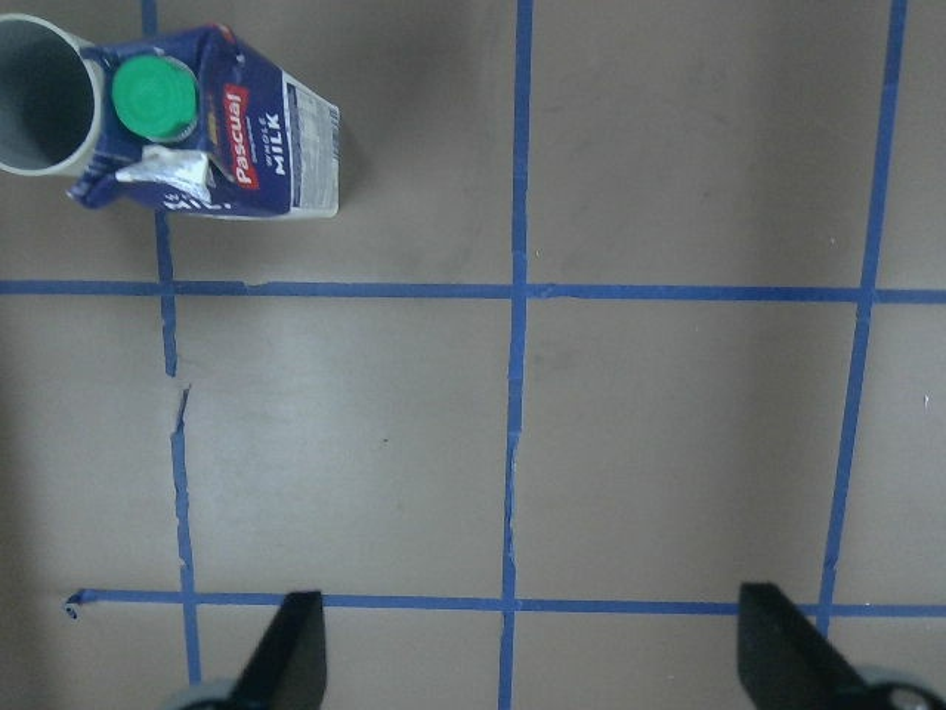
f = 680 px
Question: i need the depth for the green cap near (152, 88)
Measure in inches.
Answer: 10.4 in

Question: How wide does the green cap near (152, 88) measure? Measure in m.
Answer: 0.033 m

